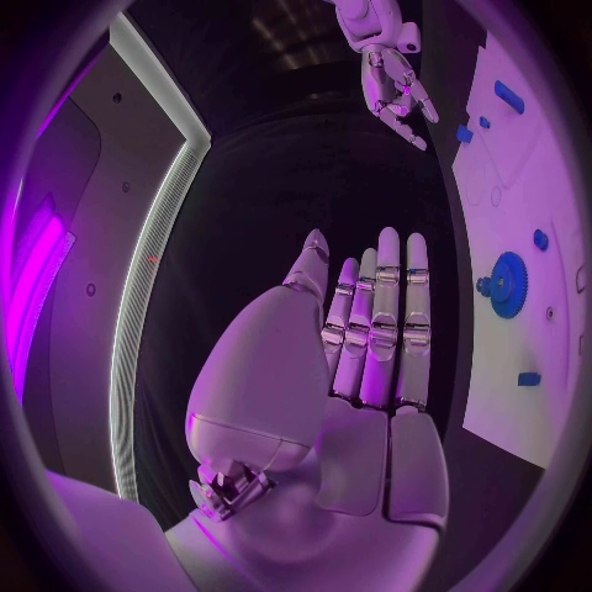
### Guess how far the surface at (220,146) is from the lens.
About 1110 millimetres from the camera.

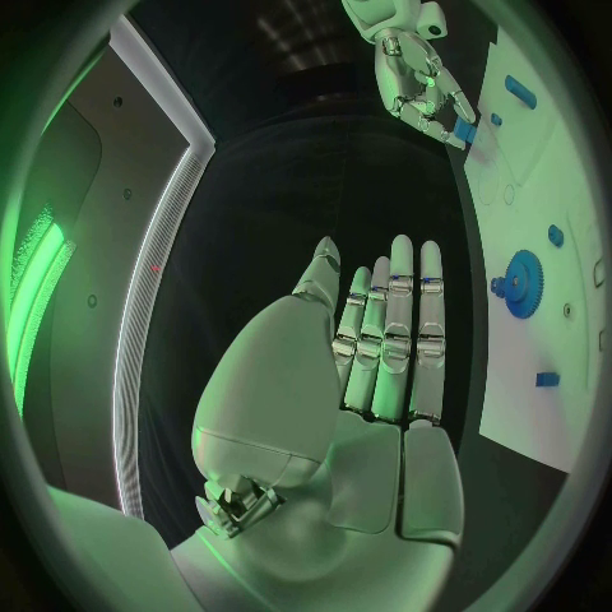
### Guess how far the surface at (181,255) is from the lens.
About 882 millimetres from the camera.

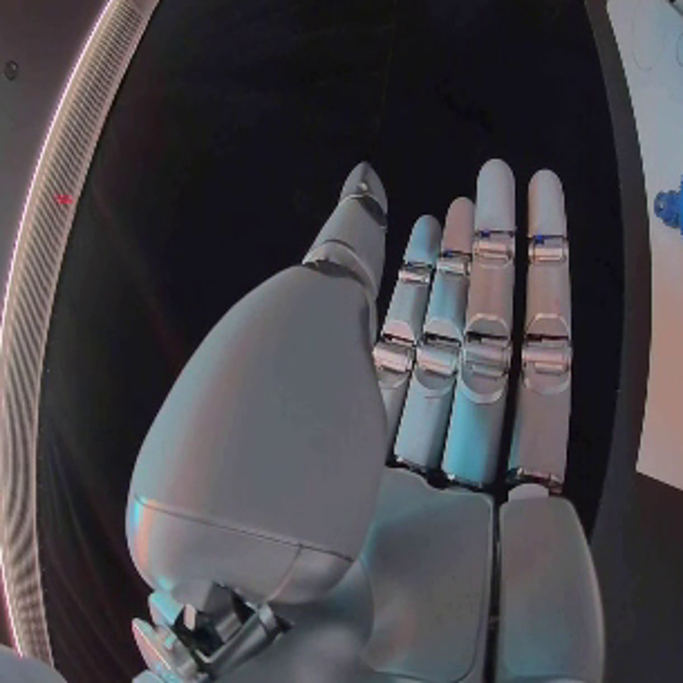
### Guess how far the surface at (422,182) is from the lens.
About 453 millimetres from the camera.

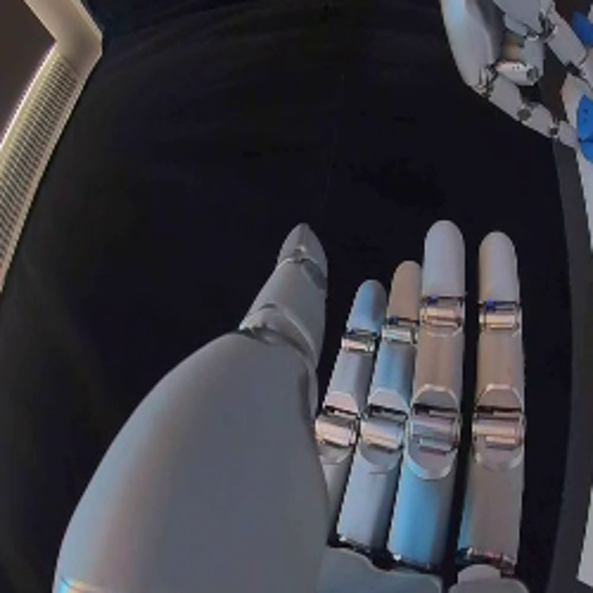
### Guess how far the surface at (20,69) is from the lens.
About 968 millimetres from the camera.

